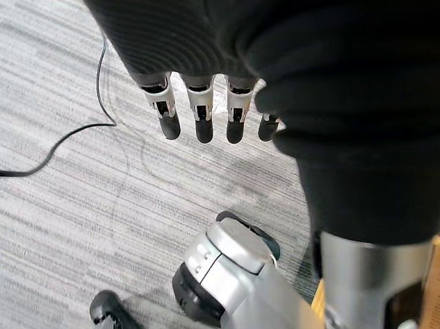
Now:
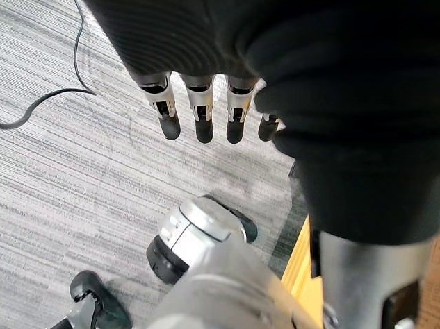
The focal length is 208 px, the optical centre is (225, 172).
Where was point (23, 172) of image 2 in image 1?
[48, 190]
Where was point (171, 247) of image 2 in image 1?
[200, 281]
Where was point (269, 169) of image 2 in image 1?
[290, 183]
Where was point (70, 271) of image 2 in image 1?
[90, 291]
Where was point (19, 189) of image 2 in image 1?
[44, 207]
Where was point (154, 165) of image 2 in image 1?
[173, 181]
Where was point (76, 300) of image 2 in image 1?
[95, 322]
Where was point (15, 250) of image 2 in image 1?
[38, 268]
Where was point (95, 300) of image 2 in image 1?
[114, 322]
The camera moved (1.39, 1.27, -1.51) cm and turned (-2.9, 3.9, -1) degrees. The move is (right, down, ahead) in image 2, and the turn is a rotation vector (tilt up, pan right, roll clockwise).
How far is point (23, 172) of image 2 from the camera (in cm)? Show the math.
Match in image 1: (48, 190)
Lens distortion: small
Corrected for the turn = (48, 190) rotated by (2.9, -3.9, 1) degrees = (22, 177)
Shift in y = 177 - 172 = 5 px, too small to triangulate
Depth by eye ~ 51.7 cm
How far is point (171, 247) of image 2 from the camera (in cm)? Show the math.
Match in image 1: (200, 281)
Lens distortion: small
Corrected for the turn = (200, 281) rotated by (2.9, -3.9, 1) degrees = (185, 268)
Shift in y = 268 - 247 = 21 px
Pixels from centre = 268 - 172 = 96 px
Depth = (focal length * move down - pixels from centre * move ahead) / shift = (208 * 1.27 - 96 * (-1.51)) / 21 = (264.16 - (-144.96)) / 21 = 409.12 / 21 = 19.5 cm
